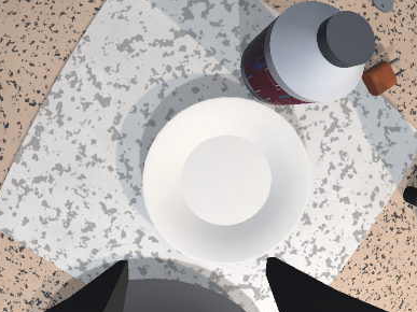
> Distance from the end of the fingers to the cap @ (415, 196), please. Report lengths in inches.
10.6 inches.
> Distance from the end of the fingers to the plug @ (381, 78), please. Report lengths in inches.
10.0 inches.
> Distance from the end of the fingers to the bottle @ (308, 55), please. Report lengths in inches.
5.2 inches.
